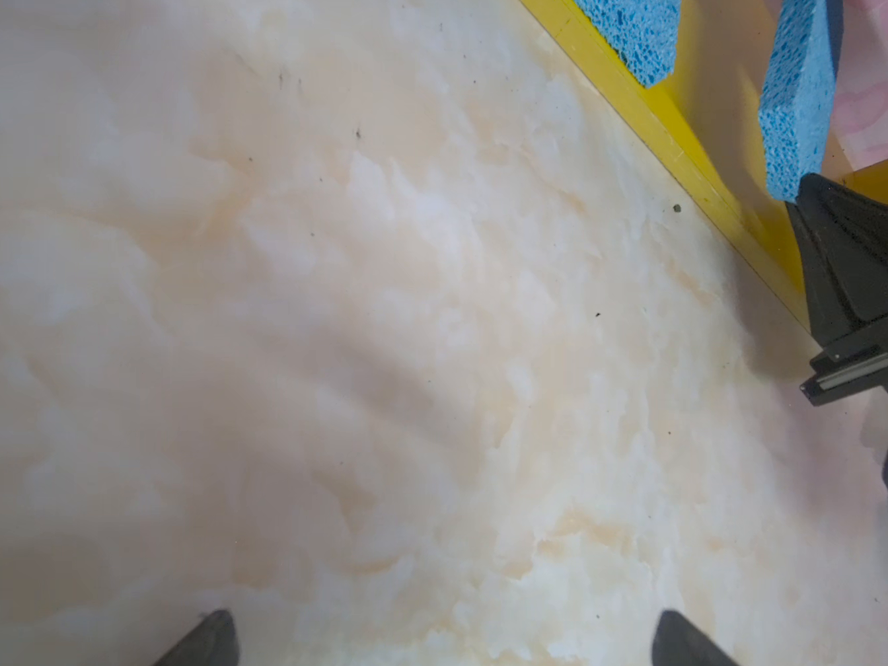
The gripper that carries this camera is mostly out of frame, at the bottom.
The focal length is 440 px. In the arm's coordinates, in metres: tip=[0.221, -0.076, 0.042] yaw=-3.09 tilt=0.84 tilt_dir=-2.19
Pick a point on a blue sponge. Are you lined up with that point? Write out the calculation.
Blue sponge: pixel (635, 15)
Where the gripper would land if lowered vertically: (360, 595)
Offset right in the image ≈ 0.108 m
Offset up in the image ≈ 0.213 m
Image right, in the arm's axes = (cos(yaw), sin(yaw)) = (cos(-3.09), sin(-3.09)) = (-0.999, -0.052)
Image up, in the arm's axes = (-sin(yaw), cos(yaw)) = (0.052, -0.999)
Move = offset right · image right + offset up · image up = 0.108 · (-0.999, -0.052) + 0.213 · (0.052, -0.999) = (-0.097, -0.218) m
New position = tip + move = (0.221, -0.076) + (-0.097, -0.218) = (0.124, -0.294) m
Length of the move = √((-0.097)² + (-0.218)²) = 0.239 m
Lined up (within 0.02 m)? 0.239 ≥ 0.02, so no
